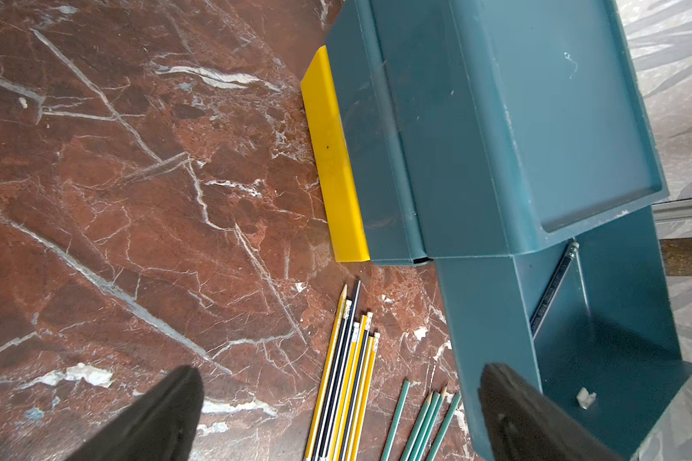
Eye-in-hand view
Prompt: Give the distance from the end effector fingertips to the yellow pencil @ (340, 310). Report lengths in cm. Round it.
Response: Roughly 24 centimetres.

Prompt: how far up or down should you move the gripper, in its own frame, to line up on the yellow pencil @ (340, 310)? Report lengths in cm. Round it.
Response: Down by 15 centimetres.

